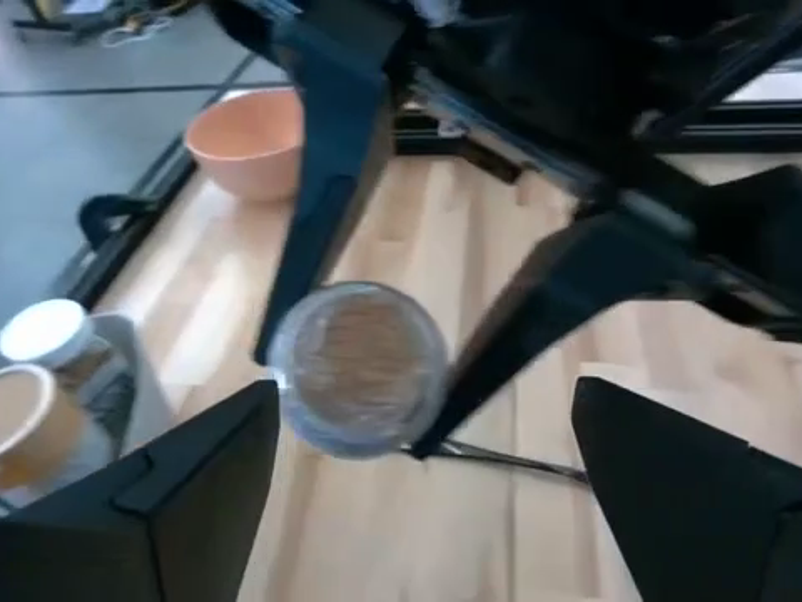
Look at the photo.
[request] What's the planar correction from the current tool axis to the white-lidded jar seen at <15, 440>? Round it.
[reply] 0.17 metres left, then 0.08 metres down
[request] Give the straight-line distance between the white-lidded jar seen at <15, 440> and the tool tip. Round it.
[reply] ~0.22 metres
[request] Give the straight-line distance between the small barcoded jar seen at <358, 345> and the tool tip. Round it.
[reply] ~0.02 metres
